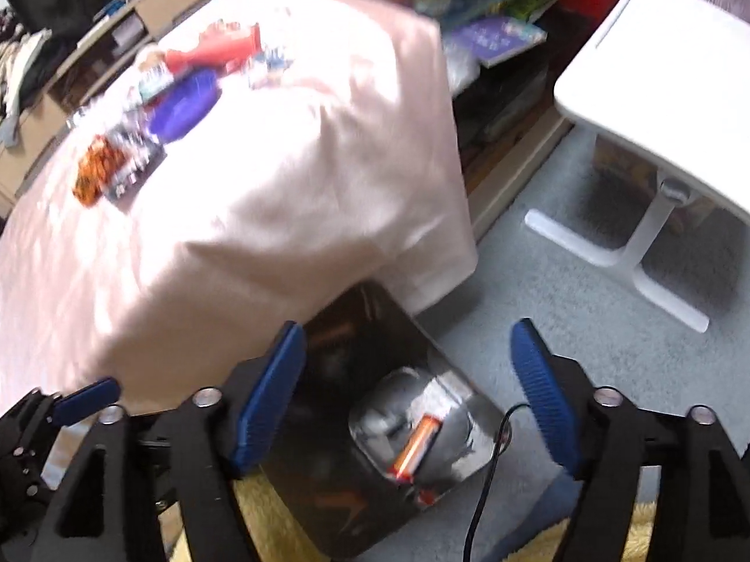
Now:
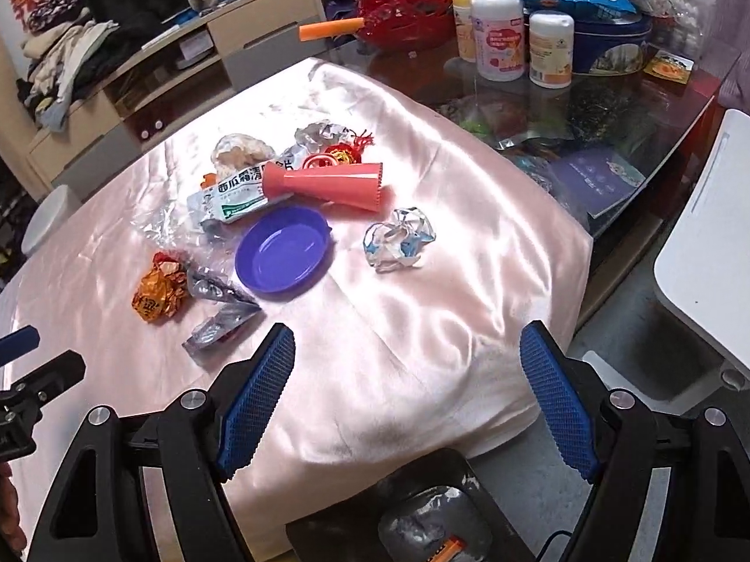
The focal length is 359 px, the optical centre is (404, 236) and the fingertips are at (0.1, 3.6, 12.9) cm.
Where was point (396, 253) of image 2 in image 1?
[265, 72]
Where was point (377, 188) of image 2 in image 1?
[253, 40]
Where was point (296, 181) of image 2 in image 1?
[192, 56]
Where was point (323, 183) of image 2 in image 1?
[211, 50]
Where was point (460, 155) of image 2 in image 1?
[320, 0]
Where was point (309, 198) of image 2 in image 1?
[204, 66]
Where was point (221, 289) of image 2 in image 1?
[136, 141]
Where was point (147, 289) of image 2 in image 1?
[82, 170]
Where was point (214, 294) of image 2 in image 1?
[128, 140]
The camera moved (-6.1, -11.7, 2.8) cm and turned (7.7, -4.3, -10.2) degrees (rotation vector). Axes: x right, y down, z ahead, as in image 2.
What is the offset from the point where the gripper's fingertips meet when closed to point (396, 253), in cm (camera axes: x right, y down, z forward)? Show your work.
Match in image 1: (265, 72)
Lens distortion: too large to triangulate
Depth ≈ 23.9 cm
Right of the camera = (x − centre x) × depth / focal length = (396 − 404) × 23.9 / 359 = -0.5 cm
Down from the camera = (y − centre y) × depth / focal length = (253 − 236) × 23.9 / 359 = 1.1 cm
From the fingertips = (right, down, depth) − fingertips = (-0.5, 1.1, 23.9) − (0.1, 3.6, 12.9) = (-0.6, -2.5, 11.0) cm
Would the fingertips close on that exact spot? no
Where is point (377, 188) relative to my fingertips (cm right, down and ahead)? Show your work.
Match in image 1: (253, 40)
Lens distortion: too large to triangulate
Depth ≈ 25.0 cm
Right of the camera = (x − centre x) × depth / focal length = (377 − 404) × 25.0 / 359 = -1.9 cm
Down from the camera = (y − centre y) × depth / focal length = (188 − 236) × 25.0 / 359 = -3.3 cm
From the fingertips = (right, down, depth) − fingertips = (-1.9, -3.3, 25.0) − (0.1, 3.6, 12.9) = (-2.0, -6.9, 12.1) cm
Would the fingertips close on that exact spot? no
